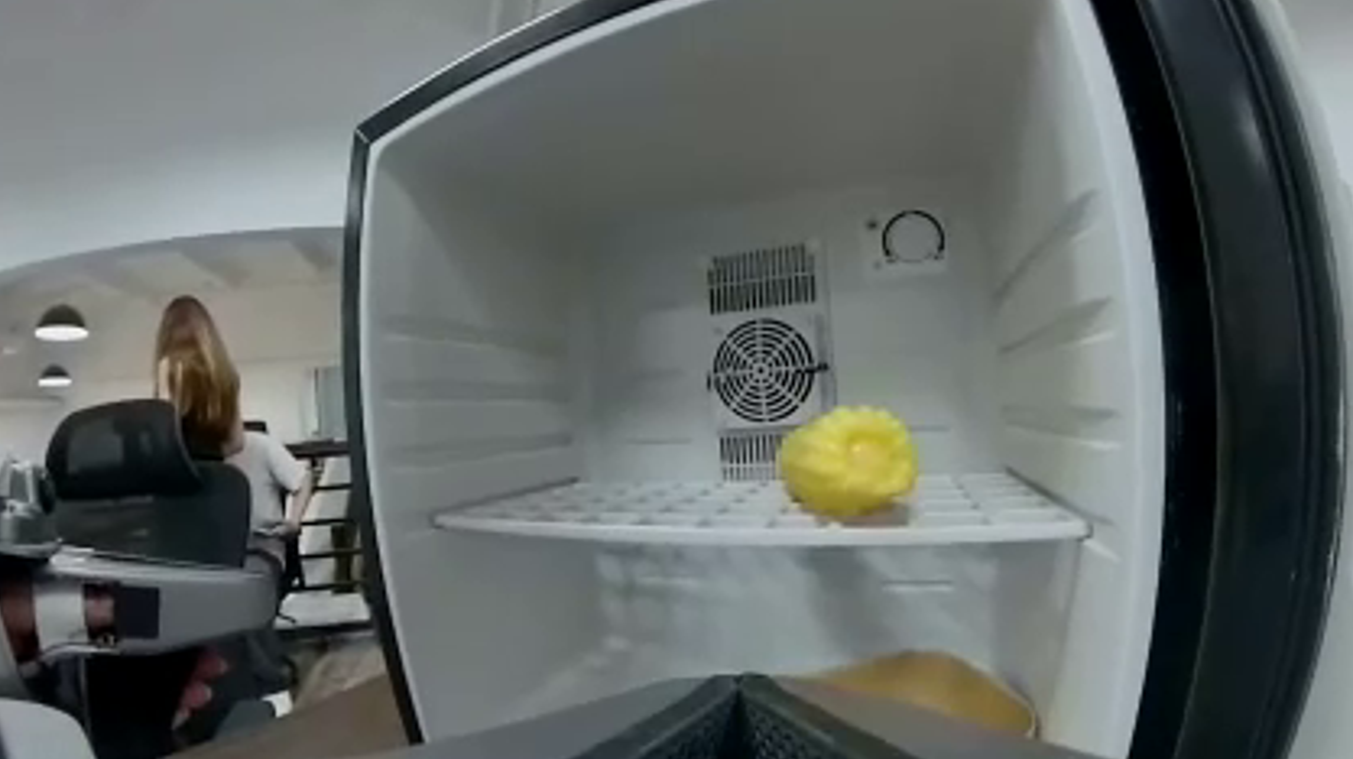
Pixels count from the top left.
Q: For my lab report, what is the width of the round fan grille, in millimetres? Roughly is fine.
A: I'd put it at 81 mm.
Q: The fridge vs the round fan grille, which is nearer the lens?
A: The fridge, it seems.
